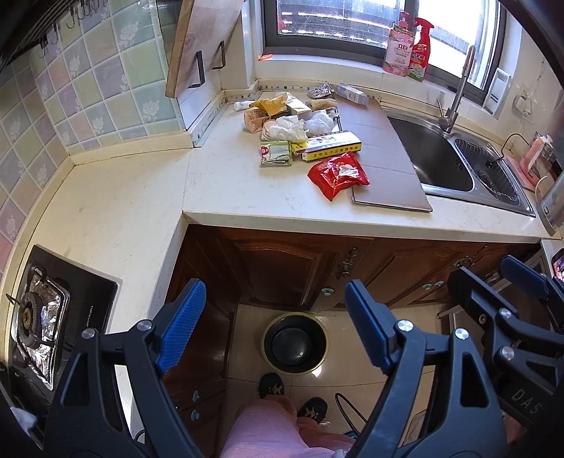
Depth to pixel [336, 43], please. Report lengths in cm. Somewhere near 69.8 centimetres.
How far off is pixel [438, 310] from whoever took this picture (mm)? Roughly 1052 millimetres.
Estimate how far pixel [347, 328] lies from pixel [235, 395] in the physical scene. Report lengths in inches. They're about 28.2 inches apart.
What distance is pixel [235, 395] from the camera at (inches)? It's roughly 33.8 inches from the lens.
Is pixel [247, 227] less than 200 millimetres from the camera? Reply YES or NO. NO
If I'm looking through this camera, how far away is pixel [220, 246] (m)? The camera is 0.539 metres from pixel [220, 246].
